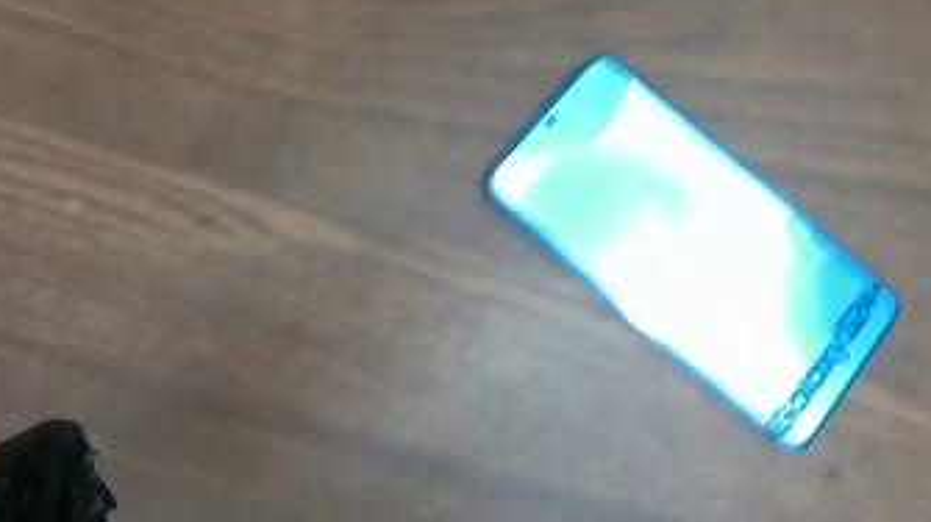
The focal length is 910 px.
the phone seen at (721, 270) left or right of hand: Right.
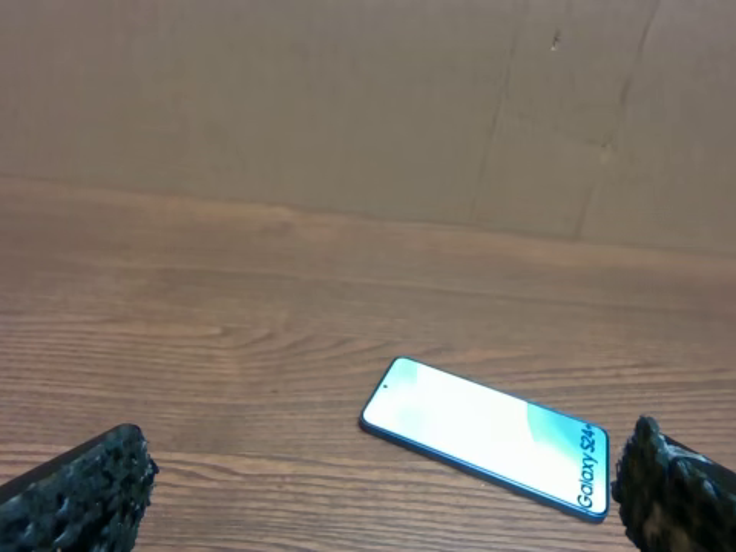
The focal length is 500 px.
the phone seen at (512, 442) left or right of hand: Right.
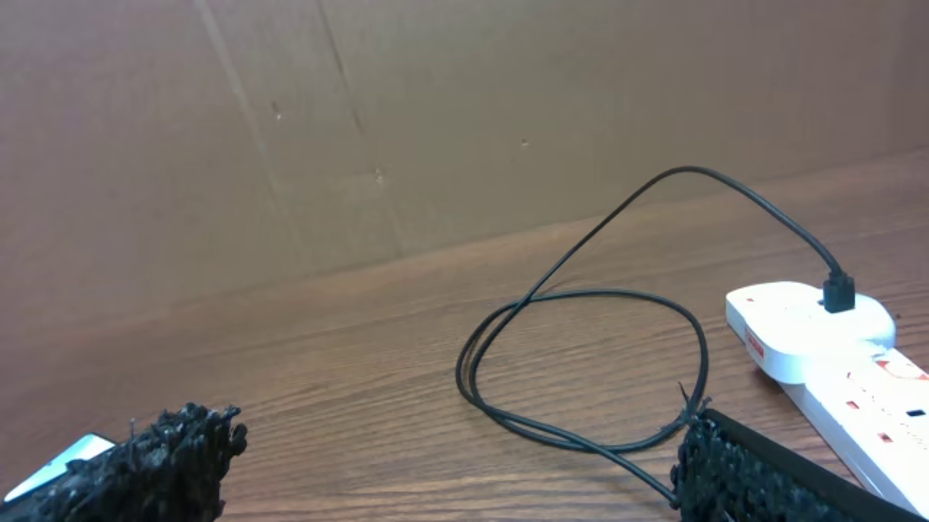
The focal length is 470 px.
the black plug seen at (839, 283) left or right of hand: Right.
